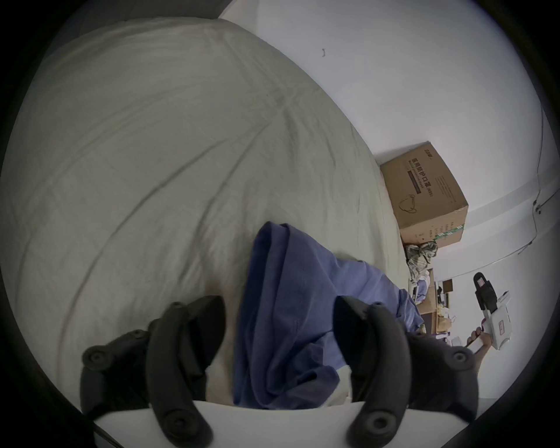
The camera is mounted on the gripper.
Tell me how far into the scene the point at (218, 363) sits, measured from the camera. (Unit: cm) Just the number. 8.3
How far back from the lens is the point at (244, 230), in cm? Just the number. 13.5
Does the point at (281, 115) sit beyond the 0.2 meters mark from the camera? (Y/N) Y
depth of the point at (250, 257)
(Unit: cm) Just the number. 12.9
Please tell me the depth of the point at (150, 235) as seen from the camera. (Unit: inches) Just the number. 3.3
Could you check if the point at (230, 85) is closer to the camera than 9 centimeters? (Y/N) N
